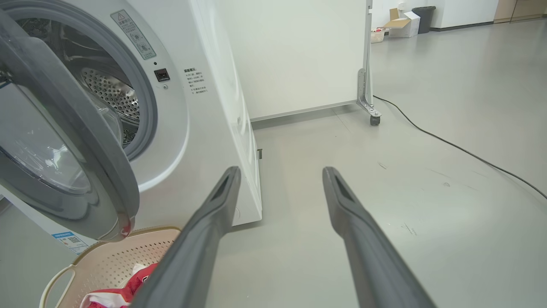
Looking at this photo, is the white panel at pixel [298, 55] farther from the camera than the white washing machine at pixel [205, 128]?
Yes.

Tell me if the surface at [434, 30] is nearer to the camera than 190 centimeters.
No.

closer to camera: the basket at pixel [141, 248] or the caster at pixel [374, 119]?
The basket.

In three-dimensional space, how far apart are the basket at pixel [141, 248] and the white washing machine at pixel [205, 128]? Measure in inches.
13.9 inches.

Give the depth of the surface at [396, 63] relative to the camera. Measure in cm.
167.6 centimeters.

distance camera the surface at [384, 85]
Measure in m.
1.341 meters.

